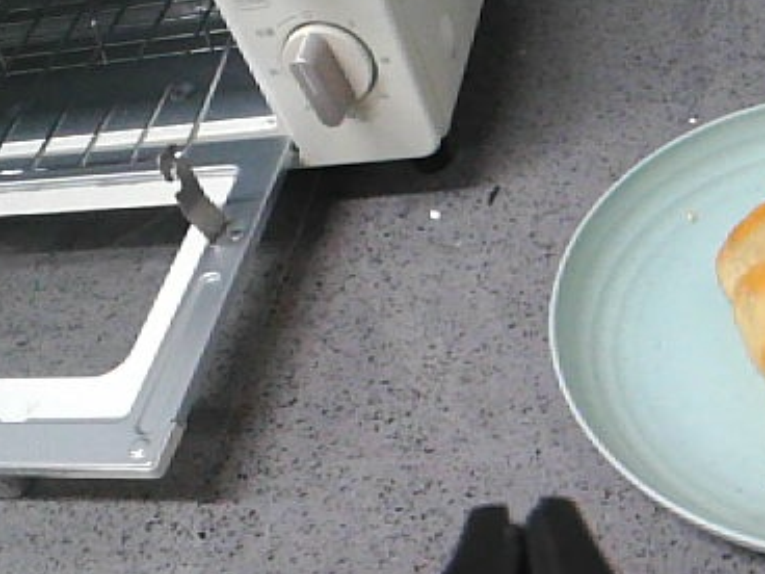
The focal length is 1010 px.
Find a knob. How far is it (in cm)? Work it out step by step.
Location: (333, 69)
Endpoints: (308, 24), (354, 103)
Size in the image = sqrt((354 - 308)**2 + (103 - 24)**2) = 91 px
Real size ~ 3.4 cm
Depth = focal length * real size / size in the image = 1010 * 3.4 / 91 = 37.7 cm
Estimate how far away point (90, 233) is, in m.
0.491
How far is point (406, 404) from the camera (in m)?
0.376
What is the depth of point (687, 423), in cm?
33.7
